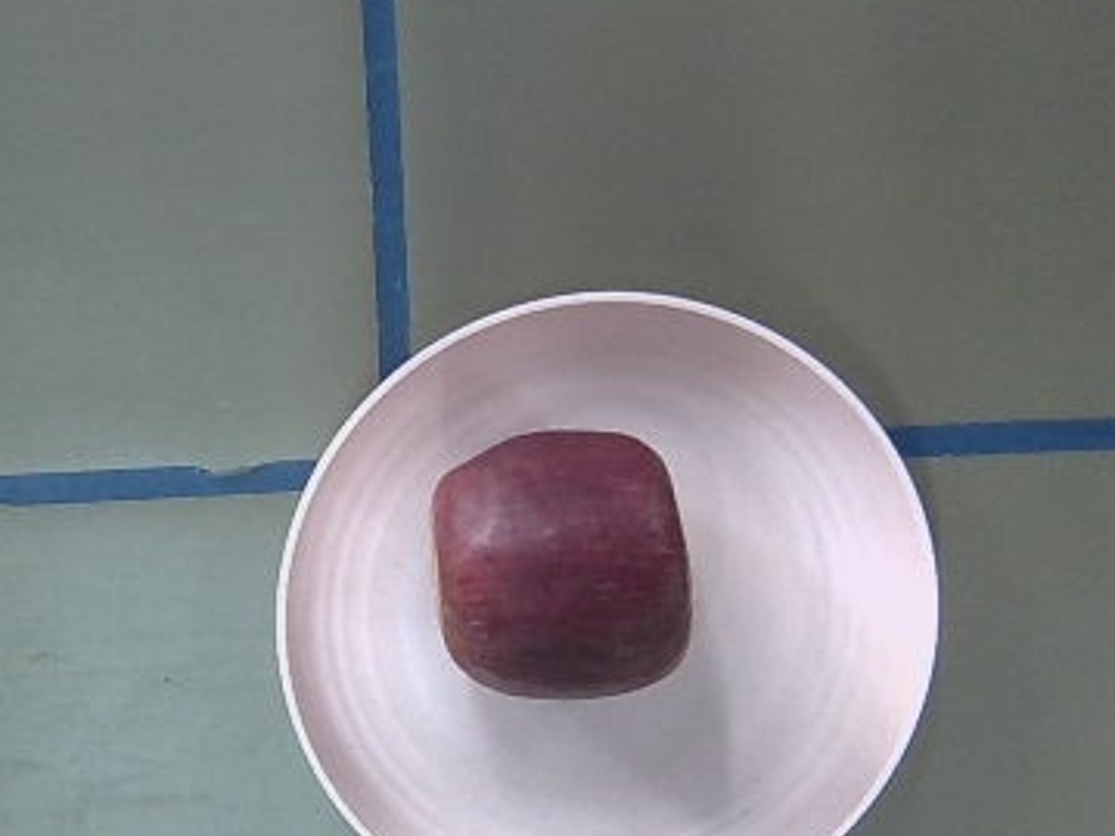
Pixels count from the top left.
The true width of the apple is 0.065 metres.
The estimated depth of the apple from the camera is 0.376 metres.
